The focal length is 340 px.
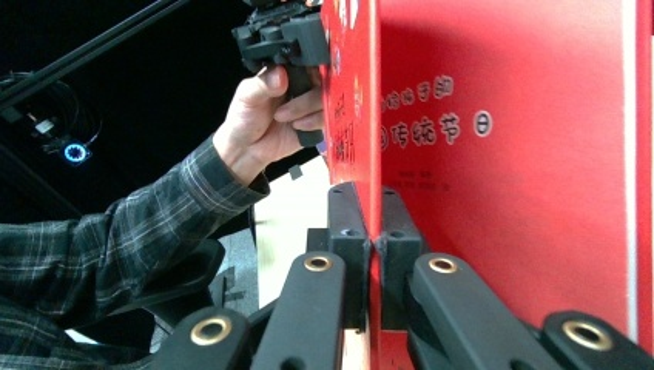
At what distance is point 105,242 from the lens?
14.76 inches

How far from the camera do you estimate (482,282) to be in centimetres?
6.5

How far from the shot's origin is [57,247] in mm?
359

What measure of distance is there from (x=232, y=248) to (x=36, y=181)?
30.04 inches

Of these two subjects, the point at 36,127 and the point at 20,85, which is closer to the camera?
the point at 20,85

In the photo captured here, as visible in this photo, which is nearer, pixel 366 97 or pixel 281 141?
pixel 366 97

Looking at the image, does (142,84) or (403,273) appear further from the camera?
(142,84)

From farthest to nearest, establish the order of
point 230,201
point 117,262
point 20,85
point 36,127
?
point 36,127
point 20,85
point 117,262
point 230,201

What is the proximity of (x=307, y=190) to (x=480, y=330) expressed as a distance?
461 mm

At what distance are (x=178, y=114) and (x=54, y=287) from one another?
3.143ft

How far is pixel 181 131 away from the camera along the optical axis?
1.238 m

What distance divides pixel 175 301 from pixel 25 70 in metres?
1.043

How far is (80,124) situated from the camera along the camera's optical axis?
1135mm

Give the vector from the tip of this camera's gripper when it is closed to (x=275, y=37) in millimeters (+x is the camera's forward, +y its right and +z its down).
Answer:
(90, -40, -98)

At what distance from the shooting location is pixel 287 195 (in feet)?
1.728

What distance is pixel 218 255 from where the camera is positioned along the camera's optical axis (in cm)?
45.2

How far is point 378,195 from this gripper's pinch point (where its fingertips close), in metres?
0.032

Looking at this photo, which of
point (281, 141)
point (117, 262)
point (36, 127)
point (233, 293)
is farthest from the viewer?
point (233, 293)

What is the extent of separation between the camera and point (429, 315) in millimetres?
64

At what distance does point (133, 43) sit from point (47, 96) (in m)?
0.324

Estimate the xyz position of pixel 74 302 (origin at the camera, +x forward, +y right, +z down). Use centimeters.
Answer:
(37.0, -28.0, 13.0)

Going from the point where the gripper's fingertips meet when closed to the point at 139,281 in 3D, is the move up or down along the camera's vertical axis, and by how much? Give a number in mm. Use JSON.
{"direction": "down", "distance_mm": 103}

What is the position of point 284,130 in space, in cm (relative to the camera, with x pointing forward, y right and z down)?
(29.6, -3.6, -4.9)

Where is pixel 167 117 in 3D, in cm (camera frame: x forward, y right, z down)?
(120.2, -57.1, -24.6)

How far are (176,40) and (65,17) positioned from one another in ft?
0.994

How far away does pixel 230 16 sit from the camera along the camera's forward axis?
1122 mm

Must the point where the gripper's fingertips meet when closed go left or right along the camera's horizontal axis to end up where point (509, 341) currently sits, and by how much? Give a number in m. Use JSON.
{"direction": "right", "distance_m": 0.019}
